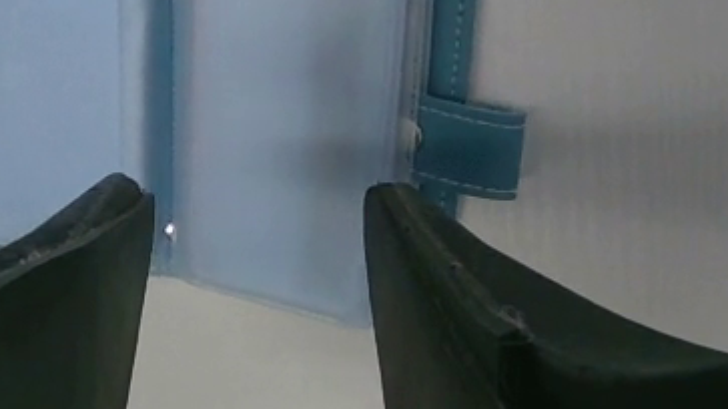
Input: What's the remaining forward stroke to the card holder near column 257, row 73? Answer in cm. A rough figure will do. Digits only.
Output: 5
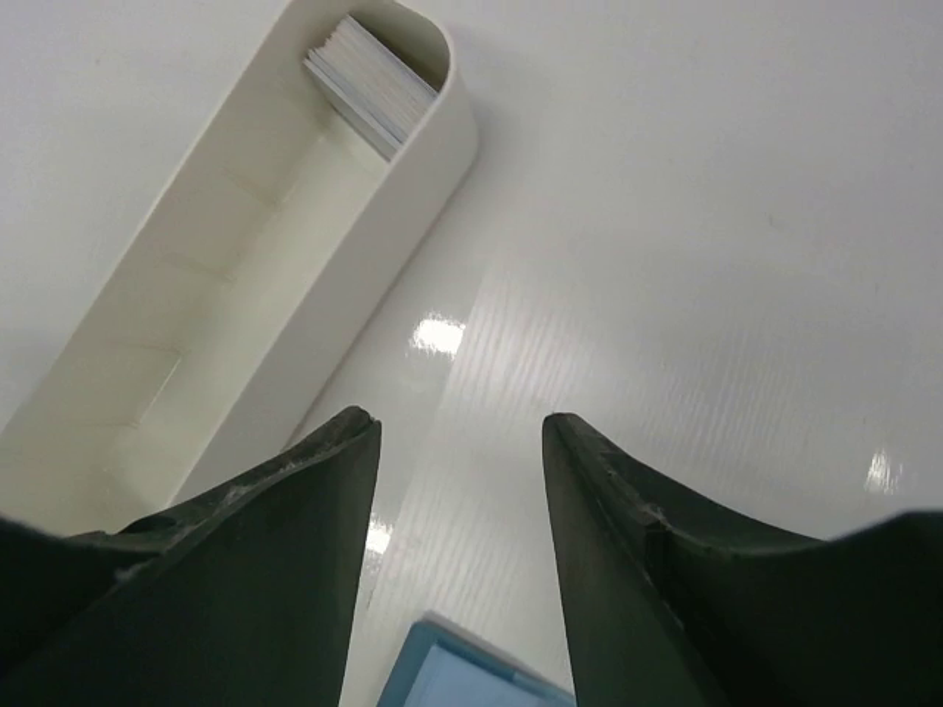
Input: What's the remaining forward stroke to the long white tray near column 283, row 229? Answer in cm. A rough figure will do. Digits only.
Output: 21
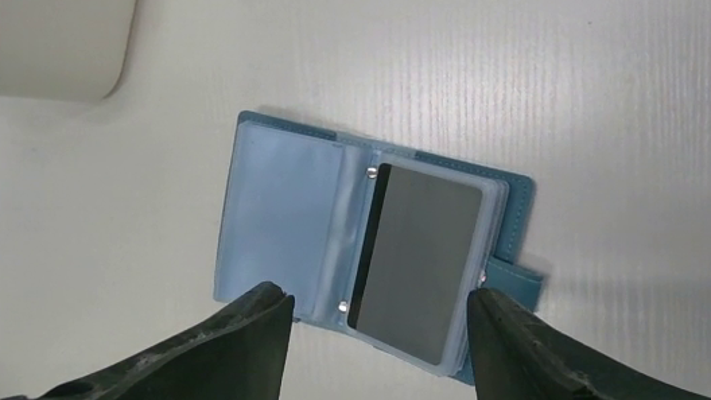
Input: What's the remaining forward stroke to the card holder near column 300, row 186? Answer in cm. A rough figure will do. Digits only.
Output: 11
